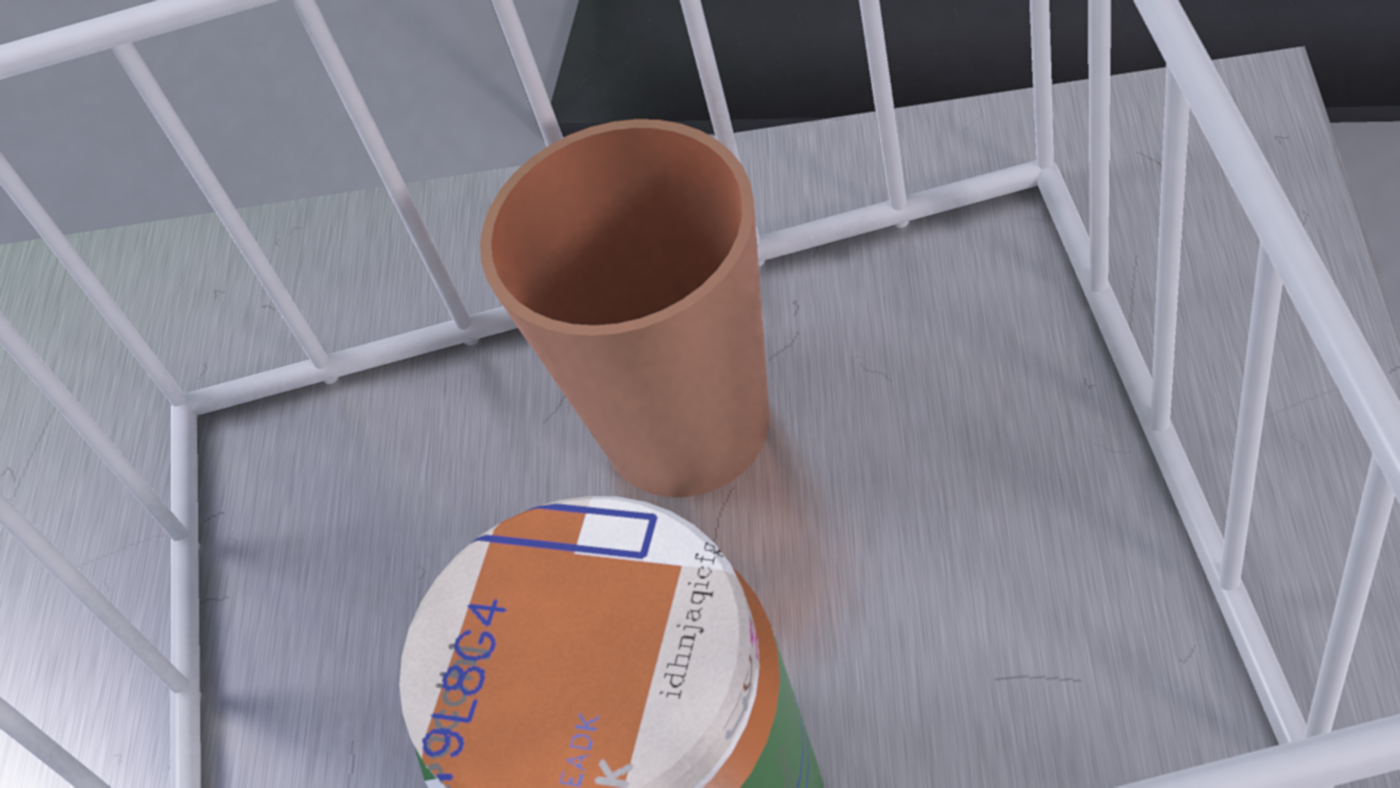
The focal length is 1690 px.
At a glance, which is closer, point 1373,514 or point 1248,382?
point 1373,514

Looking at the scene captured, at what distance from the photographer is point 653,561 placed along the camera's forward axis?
0.360 meters

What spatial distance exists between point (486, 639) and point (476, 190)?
0.254 m

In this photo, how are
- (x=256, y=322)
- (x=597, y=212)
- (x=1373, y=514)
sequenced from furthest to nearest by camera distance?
(x=256, y=322) → (x=597, y=212) → (x=1373, y=514)

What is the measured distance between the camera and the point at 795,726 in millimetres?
379

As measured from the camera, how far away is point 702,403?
1.470 ft

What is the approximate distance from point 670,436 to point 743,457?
3.5 centimetres

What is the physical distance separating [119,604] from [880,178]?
0.887 feet

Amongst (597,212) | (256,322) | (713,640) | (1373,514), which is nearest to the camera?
(1373,514)

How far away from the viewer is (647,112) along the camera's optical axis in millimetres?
1470

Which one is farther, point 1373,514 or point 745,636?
point 745,636

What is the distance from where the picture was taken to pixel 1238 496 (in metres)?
0.396

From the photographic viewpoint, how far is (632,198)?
1.531 ft

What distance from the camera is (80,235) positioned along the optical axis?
1.977 feet

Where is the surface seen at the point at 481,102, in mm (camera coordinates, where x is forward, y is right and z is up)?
(1543, -199, 266)

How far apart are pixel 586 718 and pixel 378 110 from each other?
1.294 m

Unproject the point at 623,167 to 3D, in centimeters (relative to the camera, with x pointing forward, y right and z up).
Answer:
(45.9, -2.1, 6.1)

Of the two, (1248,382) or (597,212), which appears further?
(597,212)

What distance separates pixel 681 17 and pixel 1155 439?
1.134 m

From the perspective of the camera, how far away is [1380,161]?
4.303ft

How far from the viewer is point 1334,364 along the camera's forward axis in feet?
0.979

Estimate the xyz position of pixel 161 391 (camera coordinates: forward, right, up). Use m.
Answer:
(0.553, -0.176, 0.001)

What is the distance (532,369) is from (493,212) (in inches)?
3.81
